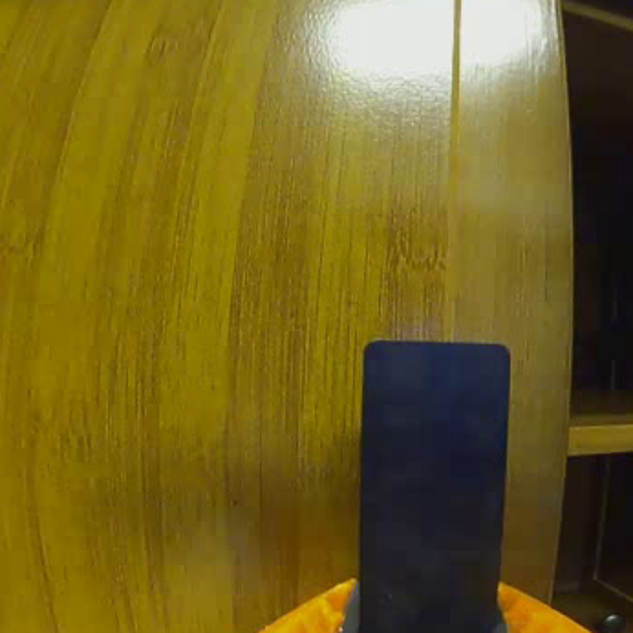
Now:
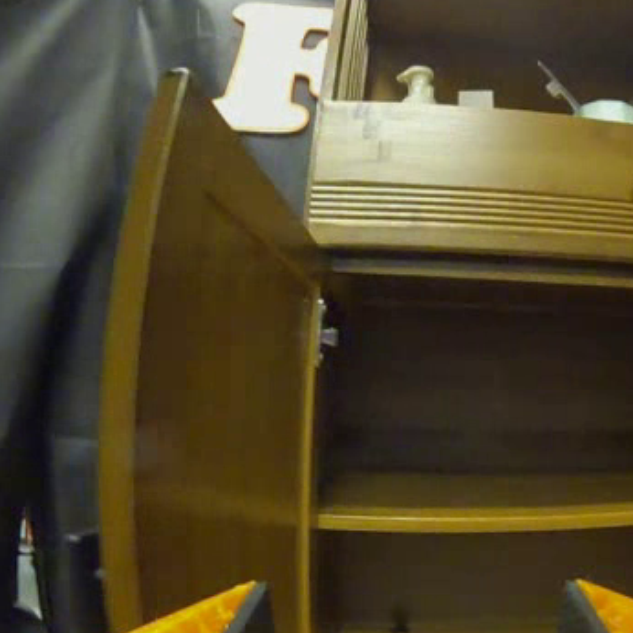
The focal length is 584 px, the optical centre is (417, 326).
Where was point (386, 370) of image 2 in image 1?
hidden
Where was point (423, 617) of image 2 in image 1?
hidden
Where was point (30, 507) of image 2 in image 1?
out of view
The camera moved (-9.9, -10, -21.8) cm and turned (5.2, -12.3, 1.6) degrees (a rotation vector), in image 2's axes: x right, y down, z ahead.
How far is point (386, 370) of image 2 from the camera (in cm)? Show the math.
In image 1: hidden, so can't triangulate
Depth by eye ≈ 70.8 cm
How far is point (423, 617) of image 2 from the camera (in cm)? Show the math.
In image 1: hidden, so can't triangulate
Depth by eye ≈ 69.1 cm
